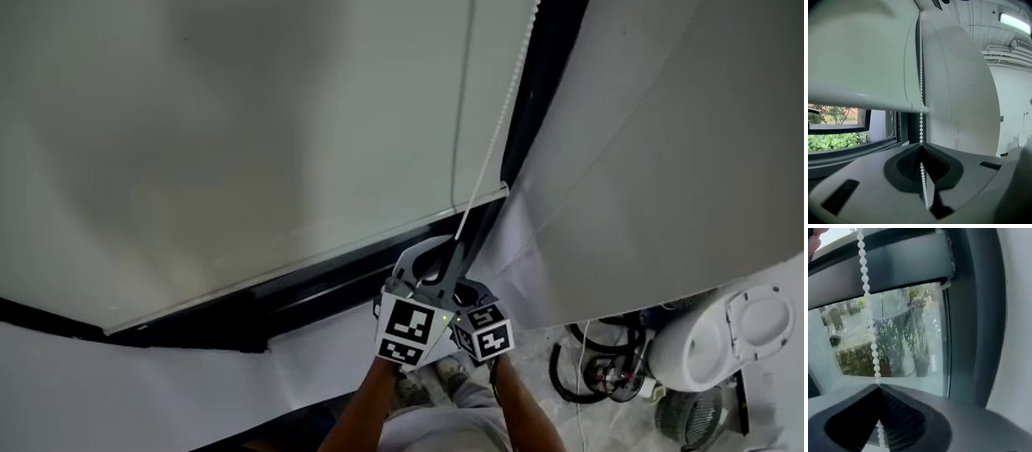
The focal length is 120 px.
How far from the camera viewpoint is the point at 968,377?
193 mm

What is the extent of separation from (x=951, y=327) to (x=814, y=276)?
11.33 inches

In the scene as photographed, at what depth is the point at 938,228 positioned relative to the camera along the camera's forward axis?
132mm

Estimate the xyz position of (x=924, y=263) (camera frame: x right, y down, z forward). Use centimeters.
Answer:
(1.1, -10.2, 15.2)

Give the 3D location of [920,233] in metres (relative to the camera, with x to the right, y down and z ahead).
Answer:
(0.010, -0.140, 0.132)

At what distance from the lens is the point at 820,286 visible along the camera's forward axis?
154 millimetres

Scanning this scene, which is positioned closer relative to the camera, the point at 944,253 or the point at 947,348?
the point at 944,253

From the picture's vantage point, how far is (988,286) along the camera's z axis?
0.12 m

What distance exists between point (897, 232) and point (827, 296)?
15.7cm

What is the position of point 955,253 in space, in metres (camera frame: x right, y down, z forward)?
(0.053, -0.107, 0.140)

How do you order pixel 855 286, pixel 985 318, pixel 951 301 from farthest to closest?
pixel 951 301, pixel 855 286, pixel 985 318

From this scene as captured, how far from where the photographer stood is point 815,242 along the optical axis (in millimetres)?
57

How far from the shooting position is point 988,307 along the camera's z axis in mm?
126

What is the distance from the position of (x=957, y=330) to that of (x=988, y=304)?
0.10 meters

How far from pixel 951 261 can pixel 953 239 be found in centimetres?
2.9

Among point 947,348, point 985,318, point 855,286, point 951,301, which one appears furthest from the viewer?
point 947,348

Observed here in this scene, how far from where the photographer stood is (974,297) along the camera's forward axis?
0.421ft

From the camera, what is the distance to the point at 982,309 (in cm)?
12.7

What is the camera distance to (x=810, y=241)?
0.05 meters

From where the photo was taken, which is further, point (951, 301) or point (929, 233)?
point (951, 301)

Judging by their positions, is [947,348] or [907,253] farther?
[947,348]

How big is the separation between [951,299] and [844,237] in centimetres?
20.5

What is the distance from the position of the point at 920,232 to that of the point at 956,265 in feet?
0.21
